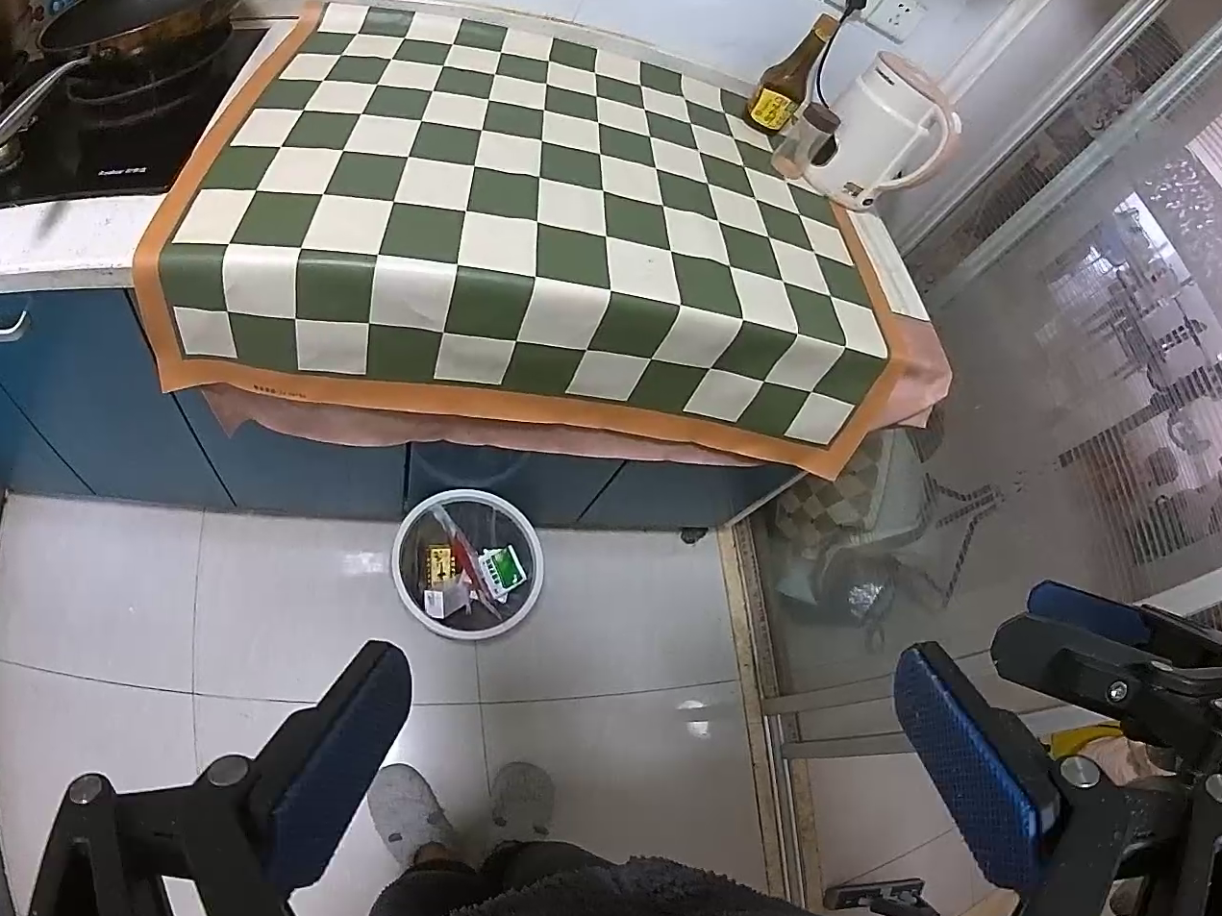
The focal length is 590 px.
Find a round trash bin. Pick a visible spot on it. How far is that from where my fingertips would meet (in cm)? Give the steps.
Where the fingertips would meet: at (643, 627), depth ≈ 13.1 cm
Round trash bin: at (486, 517), depth ≈ 100.4 cm
Ahead = object depth − fingertip depth = 100.4 − 13.1 = 87.3 cm
Right of the fingertips ≈ -27.7 cm
Down from the fingertips ≈ 4.0 cm
Distance = √(ahead² + right² + down²) = √(87.3² + (-27.7)² + 4.0²) = 91.7 cm
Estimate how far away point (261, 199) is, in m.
0.430
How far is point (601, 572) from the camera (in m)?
1.291
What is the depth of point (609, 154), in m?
0.645
